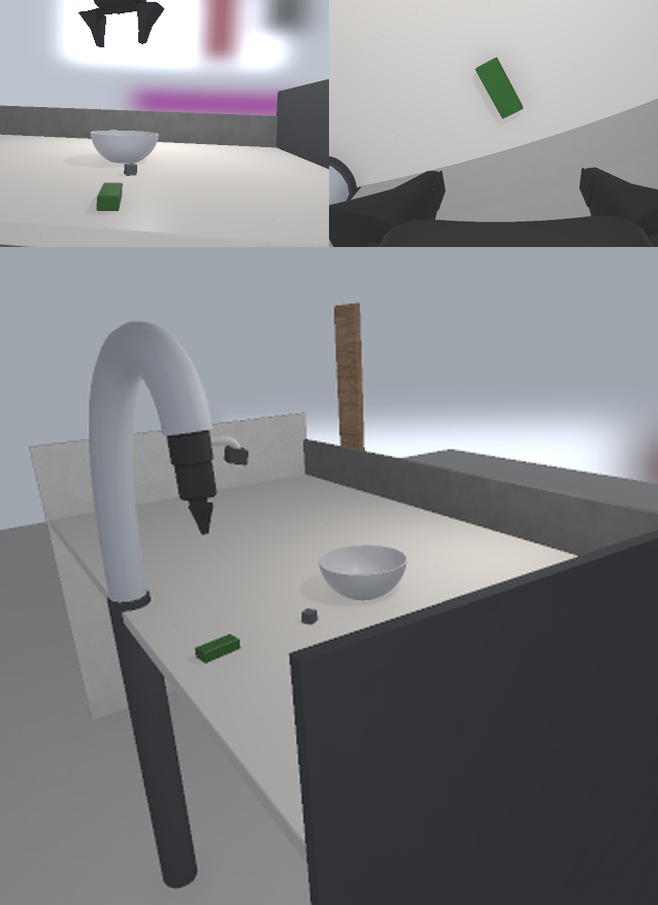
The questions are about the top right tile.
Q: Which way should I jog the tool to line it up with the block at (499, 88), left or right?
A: left
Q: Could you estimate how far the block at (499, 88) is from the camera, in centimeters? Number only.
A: 31.9
